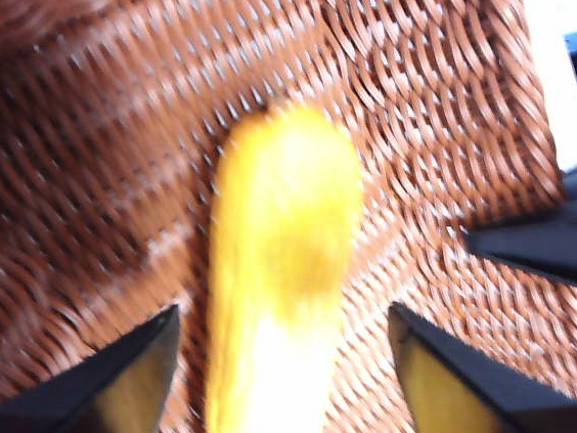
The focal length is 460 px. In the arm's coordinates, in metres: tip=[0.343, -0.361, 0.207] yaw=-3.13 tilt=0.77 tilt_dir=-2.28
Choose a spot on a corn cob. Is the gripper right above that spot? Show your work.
Corn cob: at (277, 287)
Going straight down, the gripper lands at: (208, 318)
Gap right in the picture ~ 0.018 m
Gap up in the picture ~ 0.012 m
Picture right, in the arm's axes = (cos(yaw), sin(yaw)) = (cos(-3.13), sin(-3.13)) = (-1.000, -0.012)
Picture up, in the arm's axes = (-sin(yaw), cos(yaw)) = (0.012, -1.000)
Move = gap right * picture right + gap up * picture up = 0.018 * (-1.000, -0.012) + 0.012 * (0.012, -1.000) = (-0.018, -0.012) m
Goal = tip + move = (0.343, -0.361) + (-0.018, -0.012) = (0.325, -0.373) m
Length of the move = sqrt((-0.018)**2 + (-0.012)**2) = 0.022 m
Lined up (within 0.02 m)? 0.022 >= 0.02, so no
